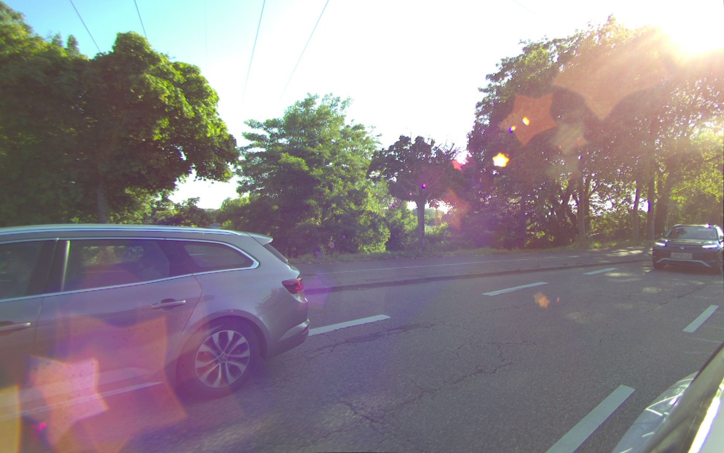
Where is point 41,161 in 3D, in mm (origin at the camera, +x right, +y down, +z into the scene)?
(-7113, -1311, 8444)

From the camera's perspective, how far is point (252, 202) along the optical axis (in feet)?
81.8

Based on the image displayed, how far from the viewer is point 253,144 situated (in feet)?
91.0

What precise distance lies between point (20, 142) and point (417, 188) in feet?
36.9

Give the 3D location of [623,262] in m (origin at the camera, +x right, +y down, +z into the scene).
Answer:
(10.81, 1.55, 15.18)

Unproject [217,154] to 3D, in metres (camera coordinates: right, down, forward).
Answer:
(-3.95, -1.83, 10.58)

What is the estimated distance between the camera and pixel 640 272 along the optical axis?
11851 mm

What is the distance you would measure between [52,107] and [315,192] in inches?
747

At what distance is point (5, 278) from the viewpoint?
366cm

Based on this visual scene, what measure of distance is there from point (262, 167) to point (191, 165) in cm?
1474

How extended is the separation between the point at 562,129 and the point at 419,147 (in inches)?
319

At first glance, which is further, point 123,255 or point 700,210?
point 700,210

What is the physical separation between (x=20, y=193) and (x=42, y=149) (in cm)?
167

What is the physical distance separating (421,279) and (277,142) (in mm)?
21514

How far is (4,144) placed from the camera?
9017 mm

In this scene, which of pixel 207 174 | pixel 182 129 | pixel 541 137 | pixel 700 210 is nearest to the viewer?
pixel 182 129

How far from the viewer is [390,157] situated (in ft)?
54.5

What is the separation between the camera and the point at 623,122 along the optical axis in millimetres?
18177

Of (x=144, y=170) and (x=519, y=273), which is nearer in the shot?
(x=144, y=170)

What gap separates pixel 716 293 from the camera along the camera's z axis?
8262mm

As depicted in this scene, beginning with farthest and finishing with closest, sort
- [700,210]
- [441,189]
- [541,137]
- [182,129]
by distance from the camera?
[700,210] → [541,137] → [441,189] → [182,129]

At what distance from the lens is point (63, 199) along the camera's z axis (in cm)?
977

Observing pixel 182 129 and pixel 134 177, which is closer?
pixel 134 177
